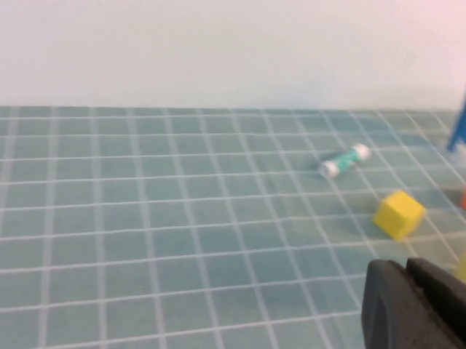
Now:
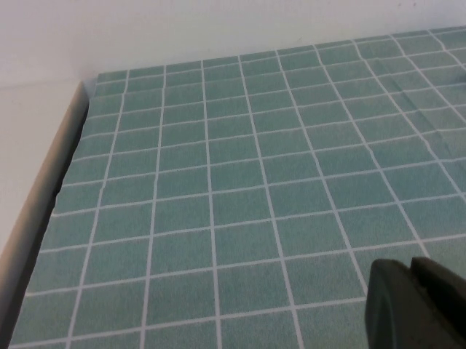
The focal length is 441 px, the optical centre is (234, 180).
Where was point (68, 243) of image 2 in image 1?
out of view
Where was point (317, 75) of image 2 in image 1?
[199, 144]
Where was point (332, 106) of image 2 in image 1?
[210, 180]
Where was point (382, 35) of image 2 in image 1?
[256, 110]
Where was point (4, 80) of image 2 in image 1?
out of view
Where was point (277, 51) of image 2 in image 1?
[166, 109]
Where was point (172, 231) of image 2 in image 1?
[59, 307]
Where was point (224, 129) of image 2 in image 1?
[113, 192]
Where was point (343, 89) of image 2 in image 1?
[220, 162]
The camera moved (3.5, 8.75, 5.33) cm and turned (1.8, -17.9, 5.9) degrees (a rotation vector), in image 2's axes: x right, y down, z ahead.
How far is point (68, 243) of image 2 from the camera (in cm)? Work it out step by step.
Same point in image 1: out of view, so can't triangulate
Estimated depth ≈ 34.5 cm
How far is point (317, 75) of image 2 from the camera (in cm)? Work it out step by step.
Same point in image 1: (199, 144)
Lens distortion: small
With the camera's turn undone = (199, 144) rotated by (-1.8, 17.9, -5.9) degrees = (336, 154)
Disparity in y = 154 − 75 = 79 px
Pixels from centre = 154 − 180 = -26 px
Depth = (focal length × move down − pixels from centre × move ahead) ÷ disparity = (441 × 8.75 − (-26) × 5.33) ÷ 79 = (3858.75 − (-138.58)) ÷ 79 = 3997.33 ÷ 79 = 50.6 cm
